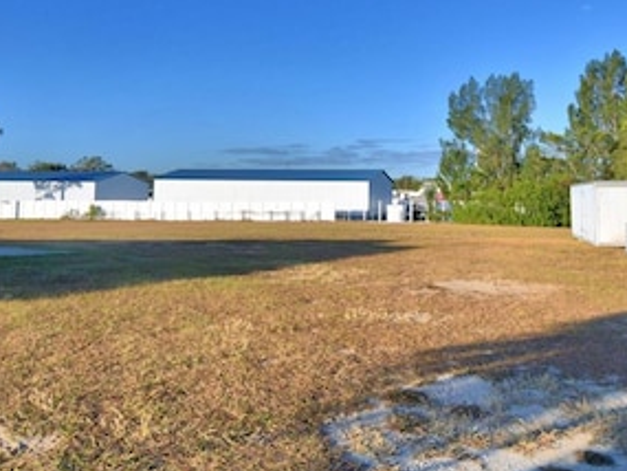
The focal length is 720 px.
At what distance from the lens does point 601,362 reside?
6.66 metres

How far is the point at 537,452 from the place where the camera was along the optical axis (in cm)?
430

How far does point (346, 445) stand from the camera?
14.6ft

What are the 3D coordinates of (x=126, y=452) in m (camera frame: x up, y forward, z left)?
(-1.22, 4.33, 1.05)

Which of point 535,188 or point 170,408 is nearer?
point 170,408

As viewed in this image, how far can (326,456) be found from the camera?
4247mm

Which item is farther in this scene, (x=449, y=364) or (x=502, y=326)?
(x=502, y=326)

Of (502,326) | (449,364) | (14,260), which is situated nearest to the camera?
(449,364)

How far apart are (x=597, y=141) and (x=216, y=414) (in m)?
45.0

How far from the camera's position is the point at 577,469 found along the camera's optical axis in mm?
4030

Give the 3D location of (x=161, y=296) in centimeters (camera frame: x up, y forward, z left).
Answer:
(-85, 1086, 220)

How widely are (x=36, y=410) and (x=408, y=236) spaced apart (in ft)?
85.0

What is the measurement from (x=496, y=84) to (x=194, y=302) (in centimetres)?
4568

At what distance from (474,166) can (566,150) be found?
24.5 ft

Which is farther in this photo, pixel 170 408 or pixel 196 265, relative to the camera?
pixel 196 265

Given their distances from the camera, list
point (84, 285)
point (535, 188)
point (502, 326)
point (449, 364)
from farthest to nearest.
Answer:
point (535, 188) > point (84, 285) > point (502, 326) > point (449, 364)

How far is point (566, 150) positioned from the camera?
1822 inches

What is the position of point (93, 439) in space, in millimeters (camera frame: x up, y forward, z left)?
(-1203, 4567, 1306)

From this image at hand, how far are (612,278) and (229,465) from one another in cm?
1170

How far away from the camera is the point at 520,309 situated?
991 cm

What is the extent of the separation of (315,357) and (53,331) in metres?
3.03

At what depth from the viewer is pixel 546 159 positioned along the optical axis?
4715 centimetres

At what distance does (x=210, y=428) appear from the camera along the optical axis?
4.75m
